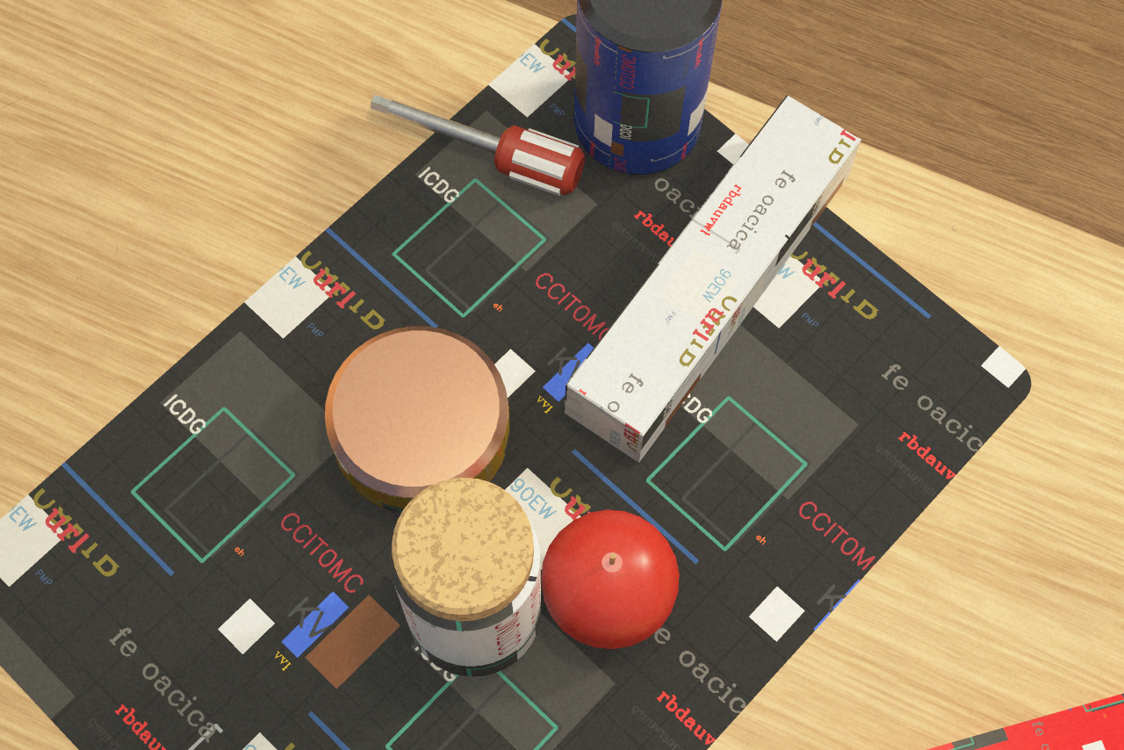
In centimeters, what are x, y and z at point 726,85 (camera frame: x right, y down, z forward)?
(17.7, -31.2, 178.2)

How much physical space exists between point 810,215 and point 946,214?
0.263 ft

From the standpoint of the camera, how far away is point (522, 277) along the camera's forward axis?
0.826 meters

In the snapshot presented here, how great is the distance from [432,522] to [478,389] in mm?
121

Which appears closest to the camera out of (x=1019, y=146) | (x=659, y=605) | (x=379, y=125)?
(x=659, y=605)

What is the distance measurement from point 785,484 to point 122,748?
32.7 centimetres

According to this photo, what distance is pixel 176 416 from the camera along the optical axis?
31.38 inches

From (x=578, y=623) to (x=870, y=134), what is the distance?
3.772 ft

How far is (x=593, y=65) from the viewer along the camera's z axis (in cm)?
76.9

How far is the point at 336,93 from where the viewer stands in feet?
2.836

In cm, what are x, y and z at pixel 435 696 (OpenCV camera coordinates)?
(-5.7, 14.6, 74.8)

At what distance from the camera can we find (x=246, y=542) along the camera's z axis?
0.774 m

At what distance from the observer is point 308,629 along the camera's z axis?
0.759 m

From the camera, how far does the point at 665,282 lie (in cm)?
78.2

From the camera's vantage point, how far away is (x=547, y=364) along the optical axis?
0.808 metres

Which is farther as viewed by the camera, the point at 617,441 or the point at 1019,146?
the point at 1019,146
